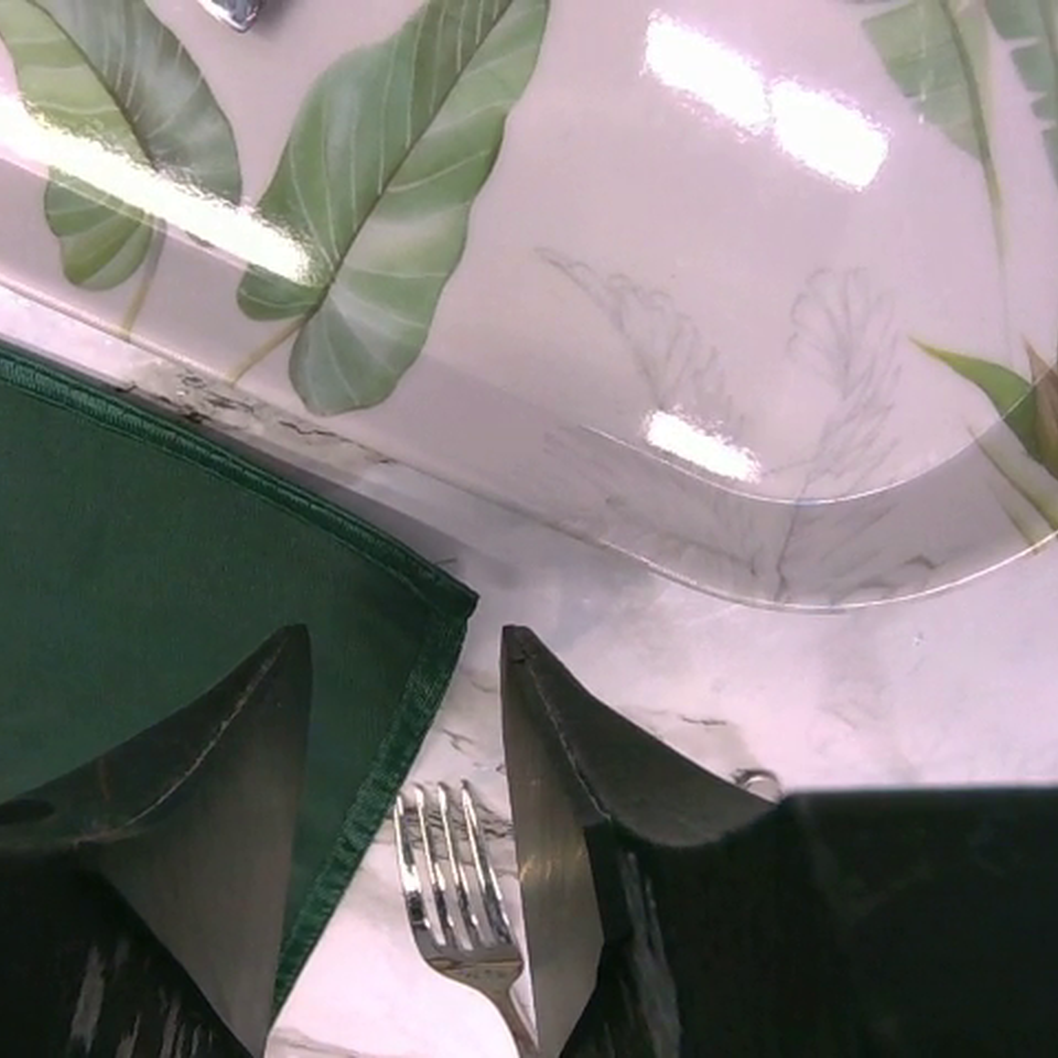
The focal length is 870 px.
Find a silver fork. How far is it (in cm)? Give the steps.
Pixel: (479, 953)
Edges: (415, 941), (503, 913)
Span in the image = √((503 − 415)² + (941 − 913)²) = 92 px
True span ≈ 2.1 cm
Distance = focal length × true span ÷ span in the image = 870 × 2.1 ÷ 92 = 19.9 cm
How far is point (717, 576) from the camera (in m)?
0.135
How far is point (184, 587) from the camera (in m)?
0.171
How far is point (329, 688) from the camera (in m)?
0.179
